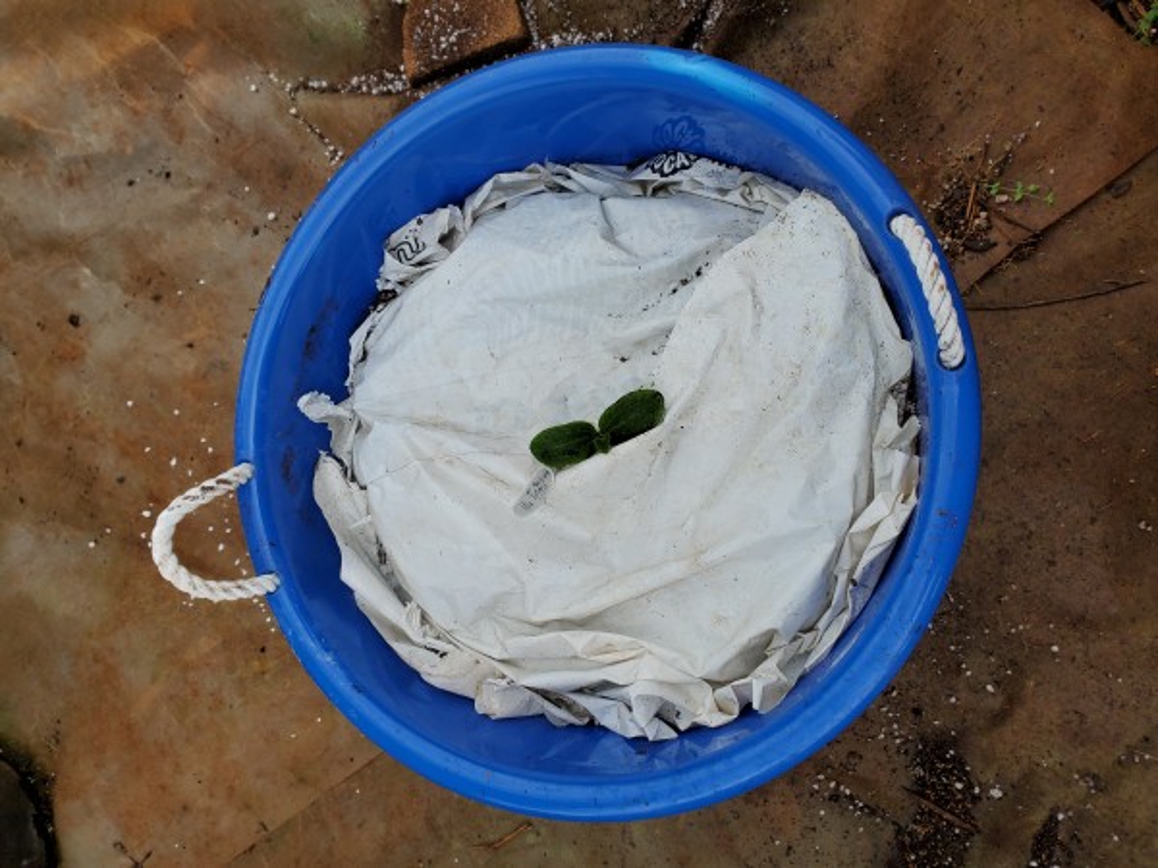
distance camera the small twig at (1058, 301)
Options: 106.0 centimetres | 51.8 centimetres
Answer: 106.0 centimetres
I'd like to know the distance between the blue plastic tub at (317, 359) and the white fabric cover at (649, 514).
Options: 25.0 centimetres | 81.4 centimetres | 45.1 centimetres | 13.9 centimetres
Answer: 25.0 centimetres
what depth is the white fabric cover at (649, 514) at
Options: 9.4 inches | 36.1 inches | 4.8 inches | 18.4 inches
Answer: 36.1 inches
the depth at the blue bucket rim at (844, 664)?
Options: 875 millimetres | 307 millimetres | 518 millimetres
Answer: 875 millimetres
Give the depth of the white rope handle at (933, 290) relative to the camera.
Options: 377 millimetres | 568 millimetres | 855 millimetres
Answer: 855 millimetres
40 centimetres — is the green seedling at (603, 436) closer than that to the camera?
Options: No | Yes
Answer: No
